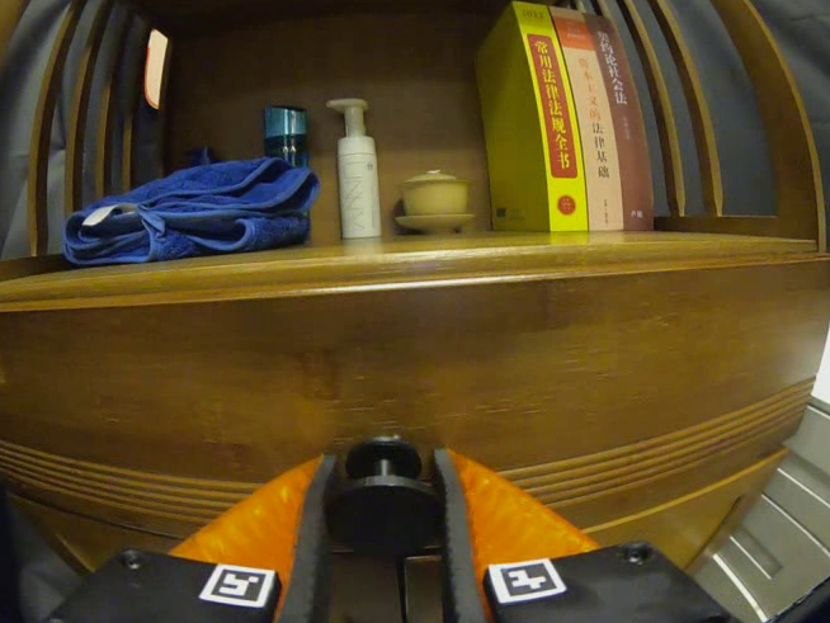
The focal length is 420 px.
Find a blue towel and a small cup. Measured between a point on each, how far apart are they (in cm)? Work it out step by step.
Blue towel: at (225, 207), depth ~ 27.3 cm
Small cup: at (433, 190), depth ~ 44.7 cm
Offset in the image plane ~ 17.8 cm
Depth offset = 44.7 - 27.3 = 17.4 cm
Total distance = sqrt(offset in the image plane**2 + depth offset**2) = sqrt(17.8**2 + 17.4**2) = 24.9 cm
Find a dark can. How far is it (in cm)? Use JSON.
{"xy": [281, 118], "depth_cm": 45.1}
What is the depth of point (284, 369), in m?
0.150
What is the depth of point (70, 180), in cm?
30.7
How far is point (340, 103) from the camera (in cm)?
45.9
